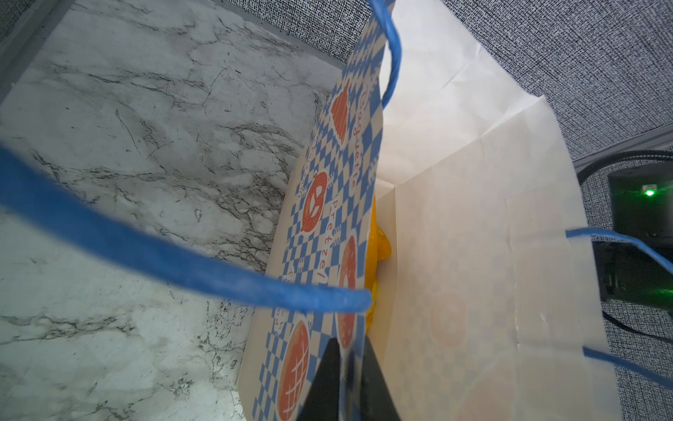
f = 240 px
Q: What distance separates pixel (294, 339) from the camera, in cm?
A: 12 cm
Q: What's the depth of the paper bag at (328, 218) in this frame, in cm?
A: 11 cm
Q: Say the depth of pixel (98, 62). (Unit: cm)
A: 29 cm
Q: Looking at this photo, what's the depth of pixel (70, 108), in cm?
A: 27 cm
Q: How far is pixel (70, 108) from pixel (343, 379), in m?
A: 0.40 m
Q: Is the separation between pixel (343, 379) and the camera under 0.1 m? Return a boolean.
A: True
